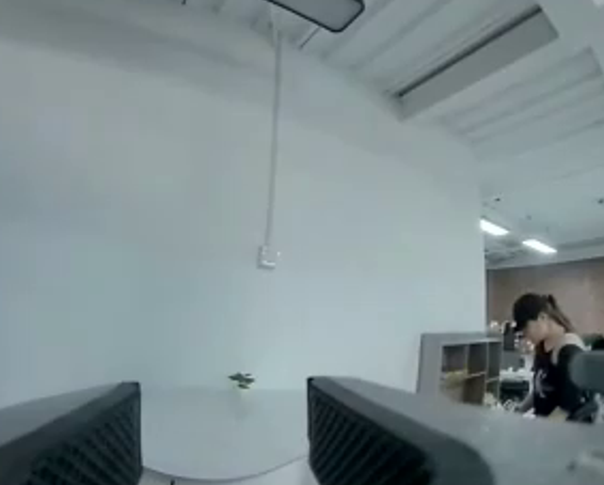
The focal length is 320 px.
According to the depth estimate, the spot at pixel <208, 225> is 1228mm from the camera.
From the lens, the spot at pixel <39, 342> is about 817mm away.
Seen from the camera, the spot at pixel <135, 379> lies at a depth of 996mm.
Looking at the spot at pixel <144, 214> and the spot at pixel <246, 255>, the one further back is the spot at pixel <246, 255>.
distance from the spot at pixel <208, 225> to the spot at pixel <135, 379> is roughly 644mm
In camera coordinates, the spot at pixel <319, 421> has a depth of 111mm.
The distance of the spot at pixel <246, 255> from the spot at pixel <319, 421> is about 1223mm.
